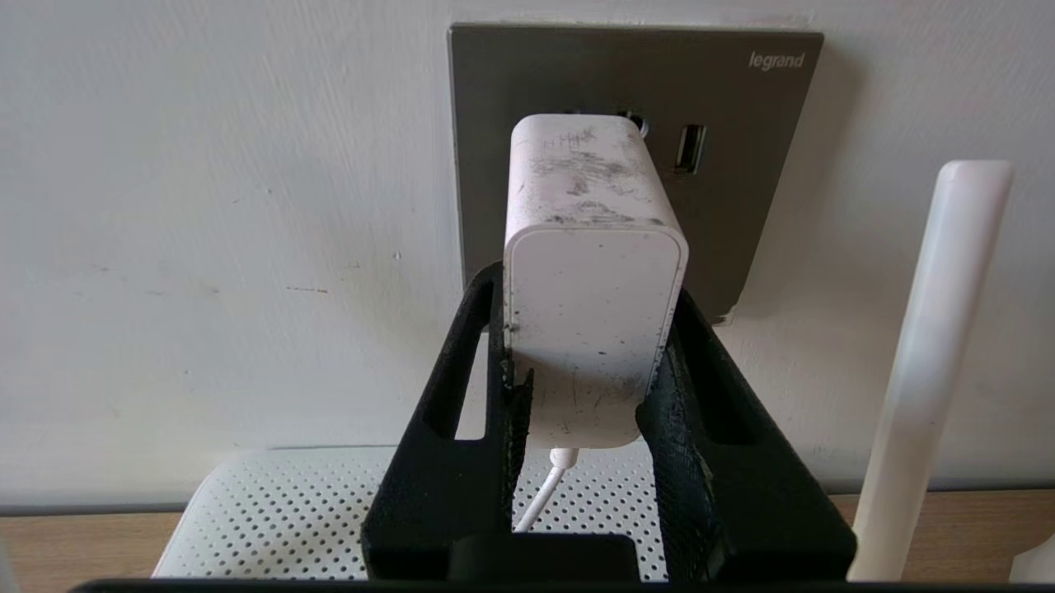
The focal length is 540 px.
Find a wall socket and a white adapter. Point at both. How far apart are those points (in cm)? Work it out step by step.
Wall socket: at (709, 85), depth ~ 12.8 cm
White adapter: at (595, 258), depth ~ 8.6 cm
Difference in the image plane ~ 5.6 cm
Depth difference = 12.8 - 8.6 = 4.2 cm
Distance = sqrt(difference in the image plane**2 + depth difference**2) = sqrt(5.6**2 + 4.2**2) = 7.0 cm
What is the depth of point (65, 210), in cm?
15.2
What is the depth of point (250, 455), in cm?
21.3
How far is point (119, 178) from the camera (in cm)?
14.7
